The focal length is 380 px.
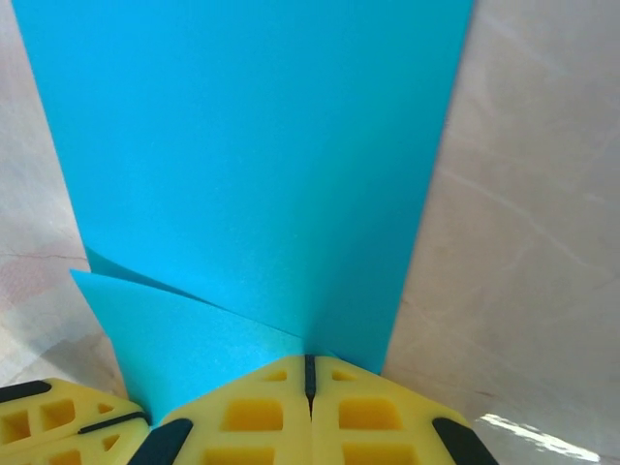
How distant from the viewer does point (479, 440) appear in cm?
5.7

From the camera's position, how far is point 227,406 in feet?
0.225

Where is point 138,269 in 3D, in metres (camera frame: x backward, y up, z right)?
(-0.117, -0.011, -0.052)

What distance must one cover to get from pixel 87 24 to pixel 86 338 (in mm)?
120

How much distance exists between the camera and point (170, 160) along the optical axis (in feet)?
0.298

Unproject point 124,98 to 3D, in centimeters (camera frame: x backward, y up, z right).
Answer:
(-8.9, 3.2, -4.3)

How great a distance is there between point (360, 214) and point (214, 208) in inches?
1.46

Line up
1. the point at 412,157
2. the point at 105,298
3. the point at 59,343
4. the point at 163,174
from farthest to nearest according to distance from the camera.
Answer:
the point at 59,343
the point at 105,298
the point at 163,174
the point at 412,157

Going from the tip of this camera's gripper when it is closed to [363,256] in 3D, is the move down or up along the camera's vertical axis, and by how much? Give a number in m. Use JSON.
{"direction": "up", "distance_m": 0.031}

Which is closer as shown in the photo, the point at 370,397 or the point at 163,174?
the point at 370,397

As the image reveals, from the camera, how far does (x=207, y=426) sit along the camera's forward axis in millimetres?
62

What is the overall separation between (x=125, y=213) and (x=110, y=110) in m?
0.029

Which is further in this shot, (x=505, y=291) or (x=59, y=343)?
(x=59, y=343)

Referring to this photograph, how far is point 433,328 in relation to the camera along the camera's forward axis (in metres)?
0.073

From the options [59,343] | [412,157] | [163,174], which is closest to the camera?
[412,157]

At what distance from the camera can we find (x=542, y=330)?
0.208 ft

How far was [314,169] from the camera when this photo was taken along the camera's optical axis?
72 mm

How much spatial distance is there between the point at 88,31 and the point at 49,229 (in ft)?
0.246

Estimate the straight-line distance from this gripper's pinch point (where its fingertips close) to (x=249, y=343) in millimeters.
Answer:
21

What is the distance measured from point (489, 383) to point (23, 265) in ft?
0.566

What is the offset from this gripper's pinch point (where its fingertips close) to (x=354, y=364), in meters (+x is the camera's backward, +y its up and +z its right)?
(0.004, 0.005, 0.010)

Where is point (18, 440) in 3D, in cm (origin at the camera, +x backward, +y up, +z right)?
(-12.5, -6.8, -9.5)

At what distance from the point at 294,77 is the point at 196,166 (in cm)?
3.4

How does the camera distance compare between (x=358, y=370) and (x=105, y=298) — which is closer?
(x=358, y=370)

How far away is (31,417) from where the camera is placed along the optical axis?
13.1cm

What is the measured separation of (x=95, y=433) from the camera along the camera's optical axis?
0.134 meters

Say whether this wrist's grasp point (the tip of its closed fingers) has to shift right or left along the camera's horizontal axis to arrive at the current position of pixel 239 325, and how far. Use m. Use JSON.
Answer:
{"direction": "left", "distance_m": 0.019}
